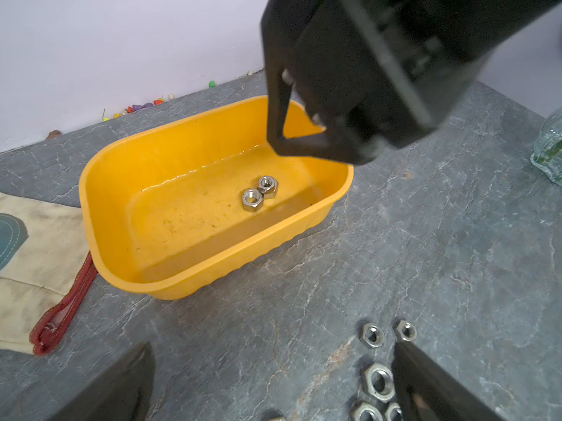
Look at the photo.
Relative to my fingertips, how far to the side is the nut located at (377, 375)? Just about 0.092 m to the right.
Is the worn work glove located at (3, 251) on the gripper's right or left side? Confirmed: left.
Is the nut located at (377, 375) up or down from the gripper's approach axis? In gripper coordinates, the vertical direction toward the nut located at (377, 375) is down.
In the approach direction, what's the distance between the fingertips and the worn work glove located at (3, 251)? The worn work glove located at (3, 251) is 0.142 m ahead.
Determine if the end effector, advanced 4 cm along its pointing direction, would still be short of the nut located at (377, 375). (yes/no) Yes
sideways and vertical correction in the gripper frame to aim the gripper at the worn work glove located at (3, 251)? Aligning the claw with the worn work glove located at (3, 251) in gripper coordinates takes 0.267 m to the left and 0.053 m down.
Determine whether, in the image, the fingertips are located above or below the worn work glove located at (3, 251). The fingertips appear below the worn work glove located at (3, 251) in the image.
